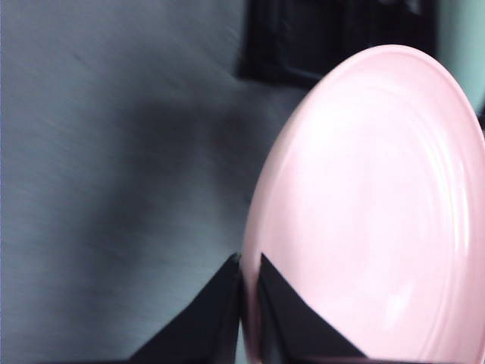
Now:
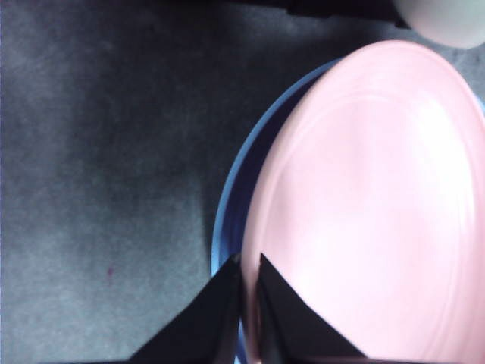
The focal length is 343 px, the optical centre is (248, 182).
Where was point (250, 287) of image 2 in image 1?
moved
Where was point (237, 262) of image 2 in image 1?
on the gripper
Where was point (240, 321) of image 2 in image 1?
on the gripper
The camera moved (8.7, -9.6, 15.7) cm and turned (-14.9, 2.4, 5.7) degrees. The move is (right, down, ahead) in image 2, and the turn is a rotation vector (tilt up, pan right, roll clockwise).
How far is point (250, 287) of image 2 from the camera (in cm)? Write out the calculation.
In image 1: it moved, so can't triangulate
Depth: about 10.2 cm
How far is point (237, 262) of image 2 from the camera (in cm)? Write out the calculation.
In image 1: it moves with the camera, so can't triangulate
Depth: about 11.5 cm
